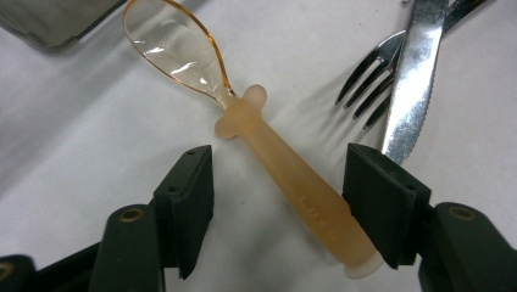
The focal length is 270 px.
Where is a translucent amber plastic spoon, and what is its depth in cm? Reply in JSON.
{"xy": [170, 37], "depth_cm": 11.2}
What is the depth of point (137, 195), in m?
0.105
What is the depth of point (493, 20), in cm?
13.0
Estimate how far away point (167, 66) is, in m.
0.111
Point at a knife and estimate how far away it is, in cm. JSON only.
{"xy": [418, 51], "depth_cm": 11.8}
